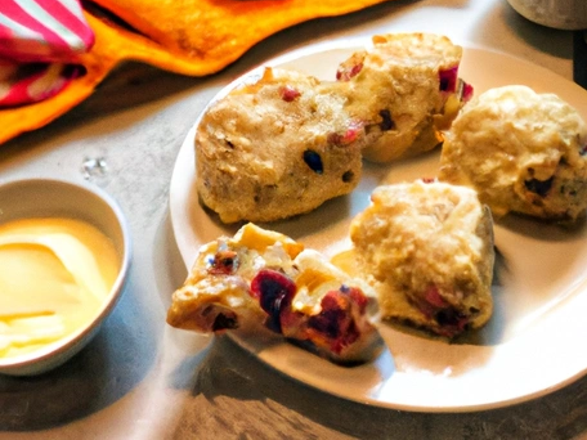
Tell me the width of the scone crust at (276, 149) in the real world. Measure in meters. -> 0.067
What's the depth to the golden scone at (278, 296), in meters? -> 0.428
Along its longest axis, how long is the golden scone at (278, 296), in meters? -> 0.067
